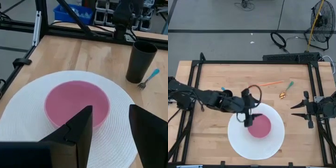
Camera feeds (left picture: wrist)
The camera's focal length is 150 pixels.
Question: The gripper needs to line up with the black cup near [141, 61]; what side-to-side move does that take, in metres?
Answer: right: 0.130 metres

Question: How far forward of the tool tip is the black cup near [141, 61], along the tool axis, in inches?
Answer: ~14.4 inches

